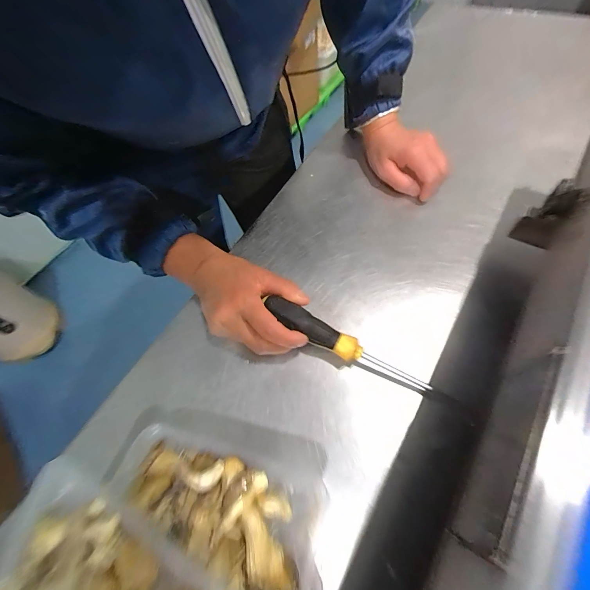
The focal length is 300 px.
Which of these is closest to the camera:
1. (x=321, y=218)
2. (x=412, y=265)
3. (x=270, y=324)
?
(x=270, y=324)

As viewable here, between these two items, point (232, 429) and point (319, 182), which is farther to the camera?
point (319, 182)

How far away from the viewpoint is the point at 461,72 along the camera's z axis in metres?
0.566

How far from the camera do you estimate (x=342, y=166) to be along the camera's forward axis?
1.479 feet

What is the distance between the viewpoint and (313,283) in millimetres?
348

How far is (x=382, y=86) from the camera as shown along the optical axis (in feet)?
1.240

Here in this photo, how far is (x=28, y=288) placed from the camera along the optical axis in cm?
127.1

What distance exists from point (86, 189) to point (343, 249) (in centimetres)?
28.6

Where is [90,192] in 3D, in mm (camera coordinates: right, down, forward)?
(-208, -104, 302)

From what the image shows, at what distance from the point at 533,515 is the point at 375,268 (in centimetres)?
26.7

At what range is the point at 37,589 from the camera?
6.60 inches

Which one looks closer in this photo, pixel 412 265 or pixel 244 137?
pixel 412 265

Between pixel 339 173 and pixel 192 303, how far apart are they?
0.285 metres

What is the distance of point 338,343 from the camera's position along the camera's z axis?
28.5 cm

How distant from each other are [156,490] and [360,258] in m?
0.300

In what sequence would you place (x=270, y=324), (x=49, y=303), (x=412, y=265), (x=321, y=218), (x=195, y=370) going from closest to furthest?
(x=270, y=324), (x=195, y=370), (x=412, y=265), (x=321, y=218), (x=49, y=303)

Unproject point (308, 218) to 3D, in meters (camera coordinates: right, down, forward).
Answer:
(0.018, -0.106, 0.409)

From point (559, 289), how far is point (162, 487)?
13.14 inches

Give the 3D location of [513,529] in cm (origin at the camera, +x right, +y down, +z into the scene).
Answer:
(9.1, 9.7, 12.3)

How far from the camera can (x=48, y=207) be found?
0.969ft

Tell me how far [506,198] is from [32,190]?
0.543 meters

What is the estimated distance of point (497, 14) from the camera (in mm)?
636

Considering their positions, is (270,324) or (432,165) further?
(432,165)
